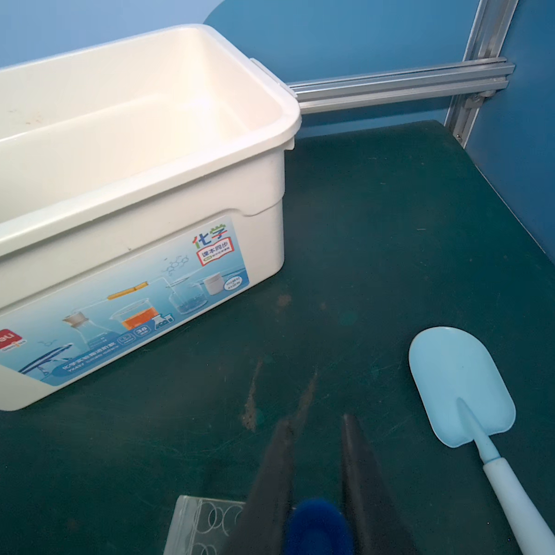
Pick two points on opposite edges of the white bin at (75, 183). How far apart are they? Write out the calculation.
True size ≈ 26.6 cm
Edge pixels: (38, 61), (108, 362)
Size in pixels = sqrt((108 - 38)^2 + (362 - 61)^2) = 309 px
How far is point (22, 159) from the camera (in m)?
0.313
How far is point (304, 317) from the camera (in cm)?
31.4
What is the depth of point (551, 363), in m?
0.281
